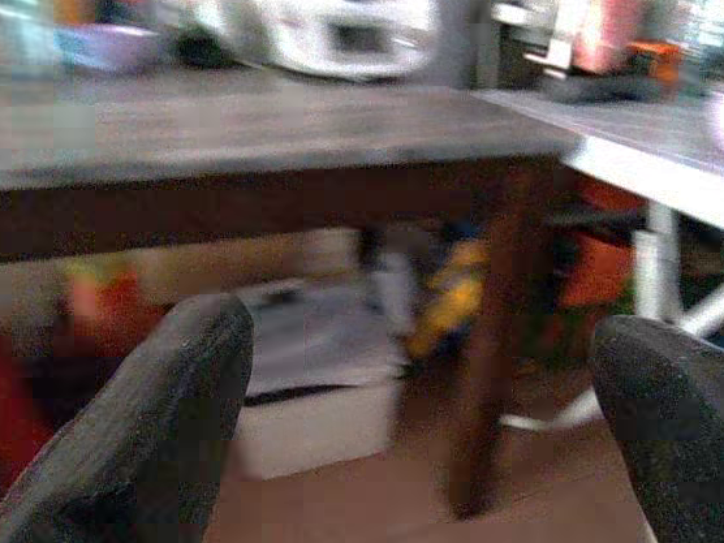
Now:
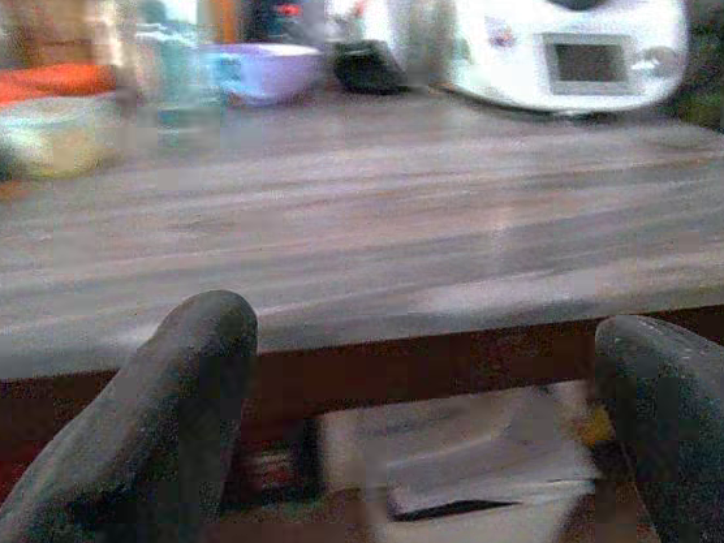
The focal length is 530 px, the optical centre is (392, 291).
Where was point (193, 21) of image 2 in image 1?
[33, 1]
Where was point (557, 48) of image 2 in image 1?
[339, 30]
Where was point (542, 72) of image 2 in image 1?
[329, 47]
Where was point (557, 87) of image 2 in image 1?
[341, 59]
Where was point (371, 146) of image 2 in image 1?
[185, 99]
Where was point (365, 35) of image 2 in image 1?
[201, 21]
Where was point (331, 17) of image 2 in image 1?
[168, 5]
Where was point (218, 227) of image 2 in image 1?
[55, 139]
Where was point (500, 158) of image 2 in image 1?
[277, 104]
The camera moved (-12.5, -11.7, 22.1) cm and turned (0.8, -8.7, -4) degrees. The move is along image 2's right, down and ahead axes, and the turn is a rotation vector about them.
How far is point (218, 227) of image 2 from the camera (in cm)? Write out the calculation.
Same point in image 1: (55, 139)
Lens distortion: small
Corrected for the turn = (55, 139) rotated by (-0.8, 8.7, 4) degrees = (170, 140)
Parallax in y = 140 − 227 = -87 px
Pixels from centre = 140 − 291 = -151 px
Depth = (focal length × move down − pixels from centre × move ahead) / parallax = (530 × (-11.7) − (-151) × 22.1) / (-87) = (-6201 − (-3337.1)) / (-87) = -2863.9 / (-87) = 32.9 cm
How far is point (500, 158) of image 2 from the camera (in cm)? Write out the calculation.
Same point in image 1: (277, 104)
Lens distortion: small
Corrected for the turn = (277, 104) rotated by (-0.8, 8.7, 4) degrees = (372, 111)
Parallax in x = 372 − 500 = -128 px
Pixels from centre = 372 − 392 = -20 px
Depth = (focal length × move right − pixels from centre × move ahead) / parallax = (530 × (-12.5) − (-20) × 22.1) / (-128) = (-6625 − (-442)) / (-128) = -6183 / (-128) = 48.3 cm
